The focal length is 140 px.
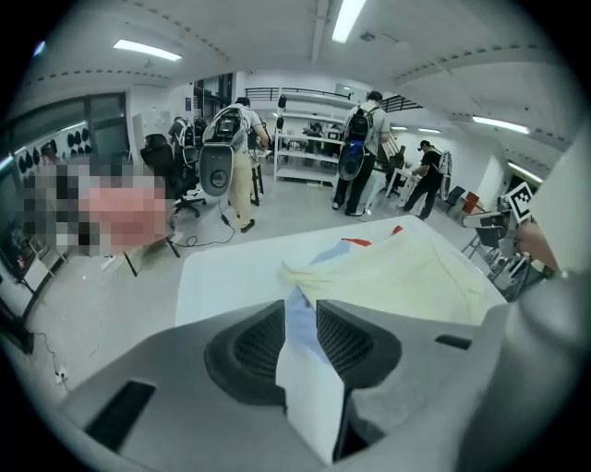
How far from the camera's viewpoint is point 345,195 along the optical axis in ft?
6.75

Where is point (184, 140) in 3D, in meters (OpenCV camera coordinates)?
(-2.117, -1.735, 1.874)

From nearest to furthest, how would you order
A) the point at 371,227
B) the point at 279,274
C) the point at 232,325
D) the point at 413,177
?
the point at 232,325
the point at 279,274
the point at 371,227
the point at 413,177

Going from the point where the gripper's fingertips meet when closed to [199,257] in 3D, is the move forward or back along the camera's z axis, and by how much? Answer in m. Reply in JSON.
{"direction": "forward", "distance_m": 0.129}

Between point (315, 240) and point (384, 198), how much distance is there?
341.6 centimetres

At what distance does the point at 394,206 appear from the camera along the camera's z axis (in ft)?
8.70

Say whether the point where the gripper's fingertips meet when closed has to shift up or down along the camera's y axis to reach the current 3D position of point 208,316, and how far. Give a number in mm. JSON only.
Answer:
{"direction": "down", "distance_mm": 64}

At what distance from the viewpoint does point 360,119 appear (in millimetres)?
1212

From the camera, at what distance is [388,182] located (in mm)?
3062

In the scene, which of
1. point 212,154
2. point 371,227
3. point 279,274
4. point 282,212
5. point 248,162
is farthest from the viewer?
point 282,212

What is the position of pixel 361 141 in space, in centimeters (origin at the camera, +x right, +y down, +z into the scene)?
(73.3, -105.7, 134.7)

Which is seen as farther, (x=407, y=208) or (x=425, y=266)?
(x=407, y=208)

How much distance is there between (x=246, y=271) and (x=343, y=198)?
2104 mm

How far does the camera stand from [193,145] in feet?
6.82

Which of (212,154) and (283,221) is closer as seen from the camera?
(212,154)

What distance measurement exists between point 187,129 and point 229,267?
10.696 feet

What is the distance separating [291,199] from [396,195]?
3.02 meters

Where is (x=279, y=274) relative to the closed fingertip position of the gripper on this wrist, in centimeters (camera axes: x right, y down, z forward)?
(-3.9, 1.8, 12.2)

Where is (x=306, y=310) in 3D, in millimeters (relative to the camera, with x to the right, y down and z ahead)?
(11, 102, 169)

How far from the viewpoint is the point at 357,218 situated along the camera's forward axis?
204.8 centimetres

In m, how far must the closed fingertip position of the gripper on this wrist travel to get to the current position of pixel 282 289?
0.11

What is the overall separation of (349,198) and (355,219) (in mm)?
337

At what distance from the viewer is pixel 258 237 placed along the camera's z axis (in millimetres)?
1477

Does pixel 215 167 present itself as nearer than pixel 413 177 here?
Yes

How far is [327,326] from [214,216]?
6.452 feet

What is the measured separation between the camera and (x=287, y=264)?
24.9 centimetres

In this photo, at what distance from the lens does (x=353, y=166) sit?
151.5 cm
